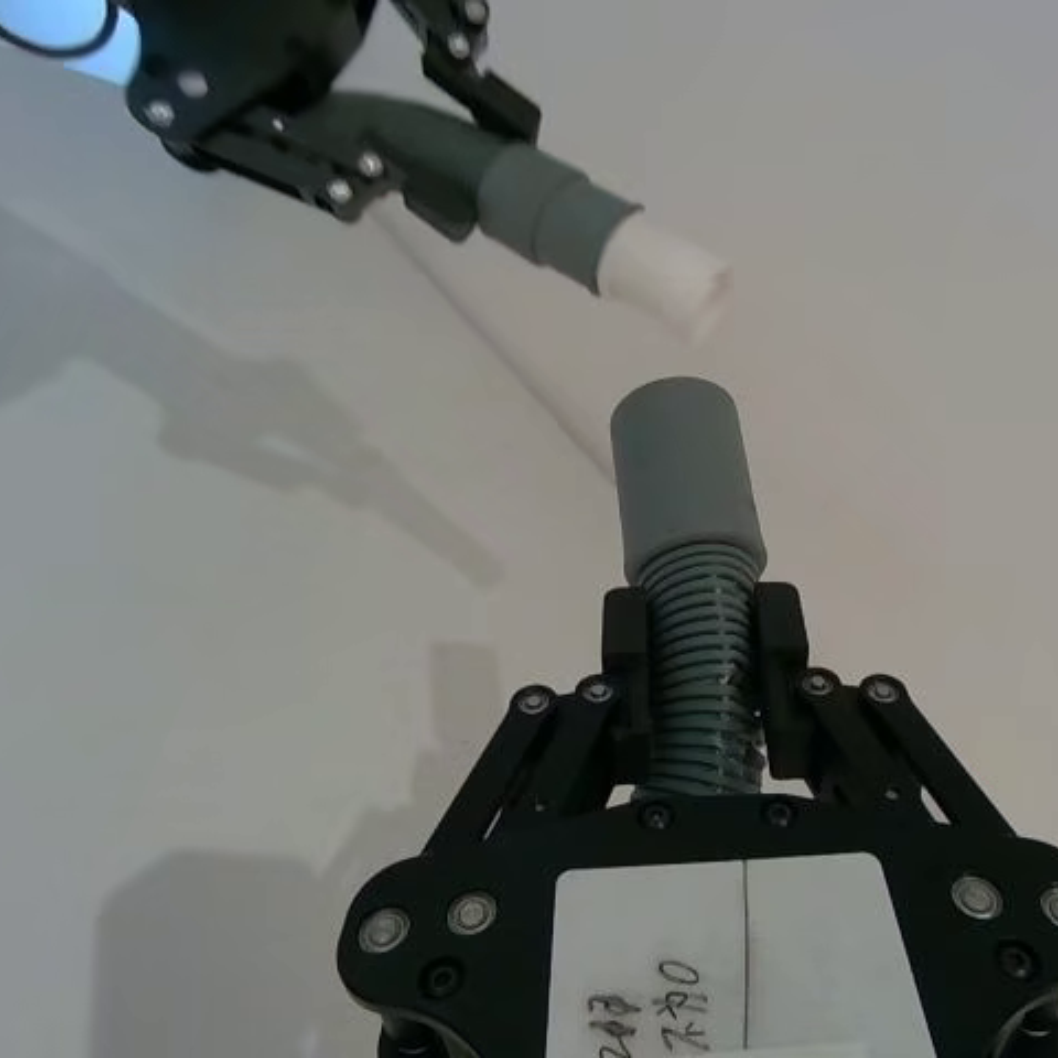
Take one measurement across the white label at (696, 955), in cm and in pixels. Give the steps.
True size ≈ 4.0 cm
Edges: (554, 955), (904, 955)
Apparent size = 904 - 554 = 350 px
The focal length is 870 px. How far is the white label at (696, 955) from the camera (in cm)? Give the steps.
Distance = focal length * true size / apparent size = 870 * 4.0 / 350 = 9.9 cm
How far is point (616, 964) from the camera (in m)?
0.099
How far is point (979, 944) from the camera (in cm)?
9.9
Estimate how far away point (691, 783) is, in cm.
15.6
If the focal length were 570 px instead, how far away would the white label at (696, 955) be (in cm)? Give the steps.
Distance = focal length * true size / apparent size = 570 * 4.0 / 350 = 6.5 cm
